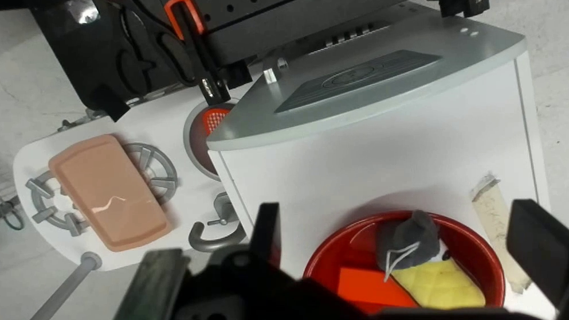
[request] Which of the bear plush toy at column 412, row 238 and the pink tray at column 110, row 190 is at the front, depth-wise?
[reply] the bear plush toy
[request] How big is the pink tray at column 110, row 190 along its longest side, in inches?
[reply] 8.9 inches
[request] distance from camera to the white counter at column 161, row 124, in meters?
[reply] 0.758 meters
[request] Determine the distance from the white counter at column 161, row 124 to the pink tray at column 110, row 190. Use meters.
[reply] 0.162 meters
